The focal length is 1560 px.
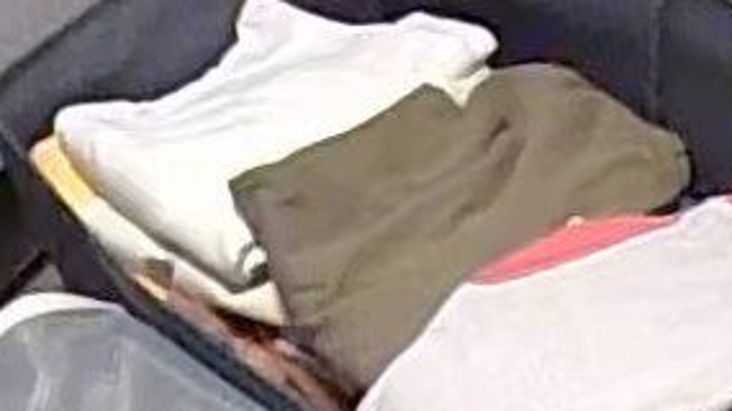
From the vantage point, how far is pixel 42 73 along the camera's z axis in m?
0.934

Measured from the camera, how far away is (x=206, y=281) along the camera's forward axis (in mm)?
840

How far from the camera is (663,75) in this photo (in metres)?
0.875

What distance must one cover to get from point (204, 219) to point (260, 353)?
0.258 ft

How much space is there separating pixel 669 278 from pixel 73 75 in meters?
0.402

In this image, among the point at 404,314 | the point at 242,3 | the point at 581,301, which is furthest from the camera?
the point at 242,3

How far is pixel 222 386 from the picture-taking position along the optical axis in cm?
71.8

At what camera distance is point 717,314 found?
2.317 ft

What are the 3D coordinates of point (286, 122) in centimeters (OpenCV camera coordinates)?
(-4.6, -4.9, 91.3)

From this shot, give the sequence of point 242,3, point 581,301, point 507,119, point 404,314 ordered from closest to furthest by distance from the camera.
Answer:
point 581,301 → point 404,314 → point 507,119 → point 242,3

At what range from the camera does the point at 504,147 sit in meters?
0.861

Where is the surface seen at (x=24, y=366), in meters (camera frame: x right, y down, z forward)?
(-0.160, 0.076, 0.727)

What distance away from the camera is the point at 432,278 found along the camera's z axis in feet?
2.643

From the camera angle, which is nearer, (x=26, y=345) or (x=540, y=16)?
(x=26, y=345)

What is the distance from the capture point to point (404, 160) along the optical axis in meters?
0.843

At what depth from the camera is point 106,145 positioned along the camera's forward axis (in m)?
0.886

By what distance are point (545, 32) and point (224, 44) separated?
0.207 meters

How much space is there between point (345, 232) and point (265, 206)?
43 millimetres

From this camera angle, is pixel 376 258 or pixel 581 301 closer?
pixel 581 301

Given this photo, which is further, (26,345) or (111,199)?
(111,199)

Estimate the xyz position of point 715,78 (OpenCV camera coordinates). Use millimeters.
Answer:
(185, -68, 849)

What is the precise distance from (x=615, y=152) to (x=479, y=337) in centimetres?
21.0

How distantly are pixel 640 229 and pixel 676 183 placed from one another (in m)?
0.095
